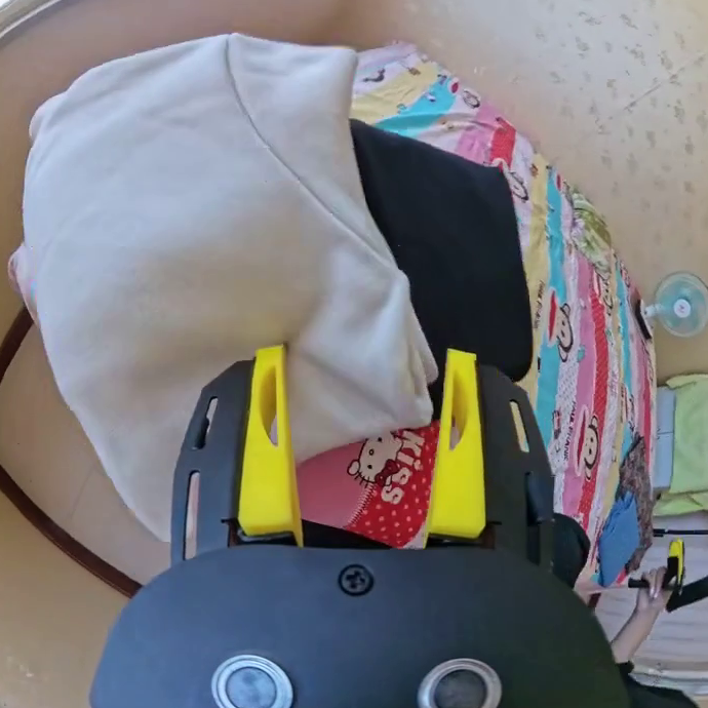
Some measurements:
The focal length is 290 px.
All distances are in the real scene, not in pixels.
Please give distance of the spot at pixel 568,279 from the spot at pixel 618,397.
0.480 meters
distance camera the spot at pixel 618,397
0.778 meters
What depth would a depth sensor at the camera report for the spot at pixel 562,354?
0.648 meters
